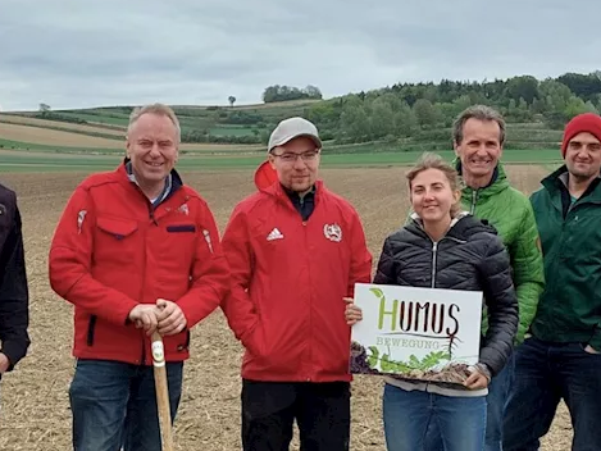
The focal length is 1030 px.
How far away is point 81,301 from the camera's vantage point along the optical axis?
16.1ft

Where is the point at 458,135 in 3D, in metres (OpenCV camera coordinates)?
(0.87, -0.50, 5.73)

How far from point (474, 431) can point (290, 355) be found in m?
0.96

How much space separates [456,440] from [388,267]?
92cm

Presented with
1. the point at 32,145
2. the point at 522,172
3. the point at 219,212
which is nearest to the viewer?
the point at 219,212

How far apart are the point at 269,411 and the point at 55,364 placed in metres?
6.48

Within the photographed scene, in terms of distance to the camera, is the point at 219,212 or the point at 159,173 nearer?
the point at 159,173

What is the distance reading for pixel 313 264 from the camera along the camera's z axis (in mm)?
5164

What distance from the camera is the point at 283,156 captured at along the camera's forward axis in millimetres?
5163

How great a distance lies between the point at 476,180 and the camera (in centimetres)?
553

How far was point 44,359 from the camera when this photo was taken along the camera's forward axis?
11361mm

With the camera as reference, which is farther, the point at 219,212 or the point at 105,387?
the point at 219,212

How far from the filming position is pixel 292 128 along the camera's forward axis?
5179mm

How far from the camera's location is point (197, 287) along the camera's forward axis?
206 inches

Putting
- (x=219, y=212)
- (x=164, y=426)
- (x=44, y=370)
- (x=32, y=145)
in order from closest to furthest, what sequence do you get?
(x=164, y=426), (x=44, y=370), (x=219, y=212), (x=32, y=145)

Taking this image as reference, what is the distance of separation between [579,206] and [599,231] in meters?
0.19

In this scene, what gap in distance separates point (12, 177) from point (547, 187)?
152 ft

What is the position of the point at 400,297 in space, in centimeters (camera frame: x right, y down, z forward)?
(49, 35, 501)

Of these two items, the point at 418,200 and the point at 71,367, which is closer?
the point at 418,200

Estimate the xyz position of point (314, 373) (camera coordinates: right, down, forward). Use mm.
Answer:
(71, 739, 5135)

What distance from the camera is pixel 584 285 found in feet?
18.9

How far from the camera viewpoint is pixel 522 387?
238 inches

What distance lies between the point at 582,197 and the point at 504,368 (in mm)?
1190
